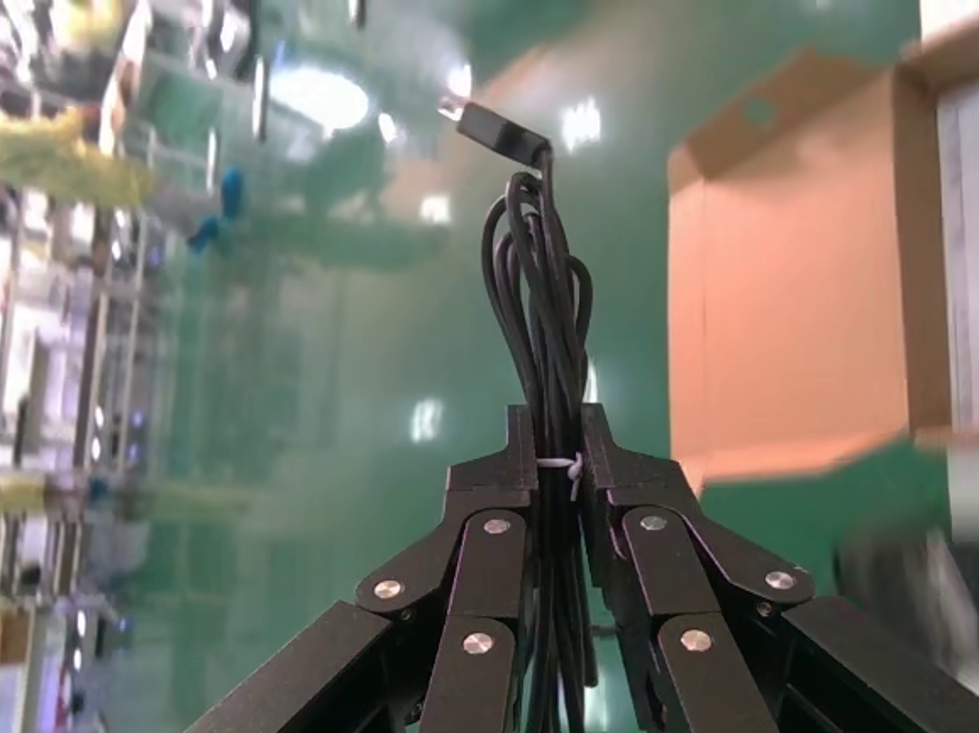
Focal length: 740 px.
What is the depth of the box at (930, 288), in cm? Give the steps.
True size ≈ 23.5 cm
Opposite edges: (905, 56), (948, 441)
Size in pixels = √((948 - 905)² + (441 - 56)²) = 387 px
Distance = focal length · true size / size in pixels = 740 · 23.5 / 387 = 44.9 cm
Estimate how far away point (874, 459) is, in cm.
48.8
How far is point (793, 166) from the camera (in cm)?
50.0
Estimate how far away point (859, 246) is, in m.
0.456
